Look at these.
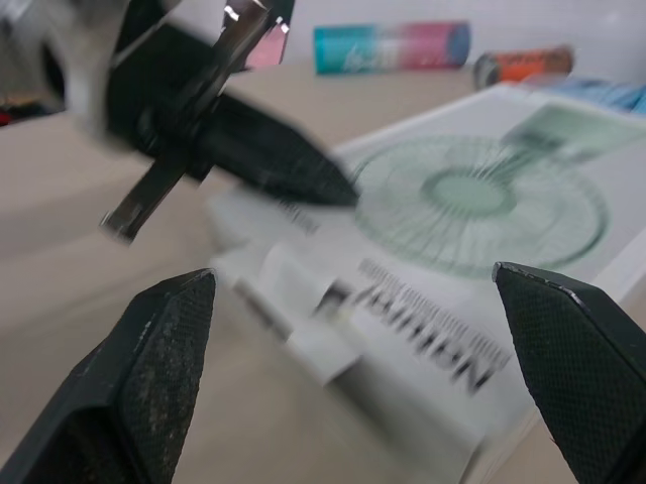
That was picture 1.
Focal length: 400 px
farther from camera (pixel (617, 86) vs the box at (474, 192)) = pixel (617, 86)
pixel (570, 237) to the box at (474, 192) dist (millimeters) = 45
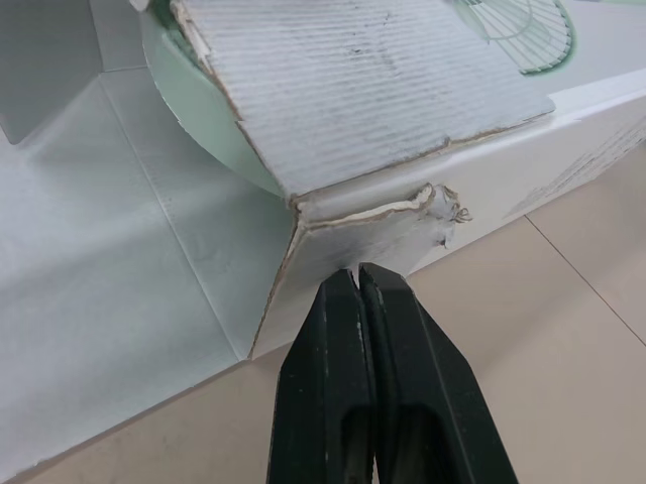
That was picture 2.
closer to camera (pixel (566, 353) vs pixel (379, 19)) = pixel (379, 19)
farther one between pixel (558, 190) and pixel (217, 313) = pixel (558, 190)
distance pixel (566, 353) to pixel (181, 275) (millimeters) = 170
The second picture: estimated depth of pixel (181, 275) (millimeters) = 147
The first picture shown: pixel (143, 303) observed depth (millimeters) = 73
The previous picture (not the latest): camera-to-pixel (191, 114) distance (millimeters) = 159
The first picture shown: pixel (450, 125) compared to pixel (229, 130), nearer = pixel (229, 130)
